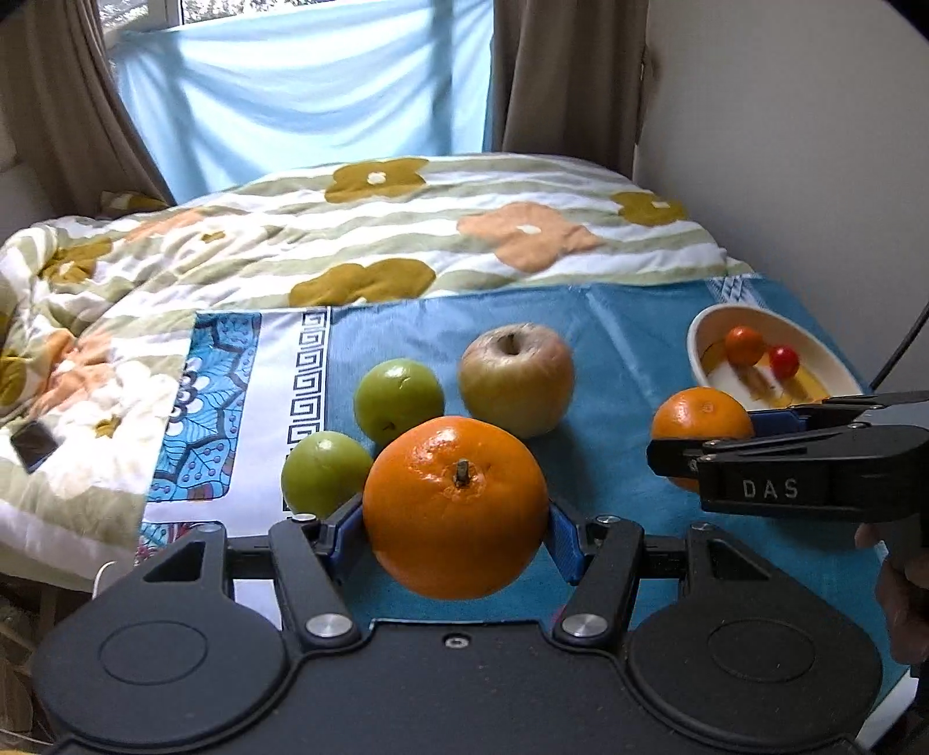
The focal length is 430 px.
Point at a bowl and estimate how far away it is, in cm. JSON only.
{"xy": [820, 378], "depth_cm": 31.1}
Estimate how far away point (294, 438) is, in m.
0.279
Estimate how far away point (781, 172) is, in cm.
73.3
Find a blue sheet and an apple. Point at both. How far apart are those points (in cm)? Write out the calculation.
Blue sheet: at (227, 100), depth ≈ 106.6 cm
Apple: at (514, 370), depth ≈ 24.5 cm
Difference in the image plane ≈ 131.6 cm
Depth difference = 106.6 - 24.5 = 82.1 cm
Straight-line distance = √(difference in the image plane² + depth difference²) = √(131.6² + 82.1²) = 155.1 cm
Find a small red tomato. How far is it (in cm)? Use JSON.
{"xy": [785, 363], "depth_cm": 30.5}
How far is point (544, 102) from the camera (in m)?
1.189
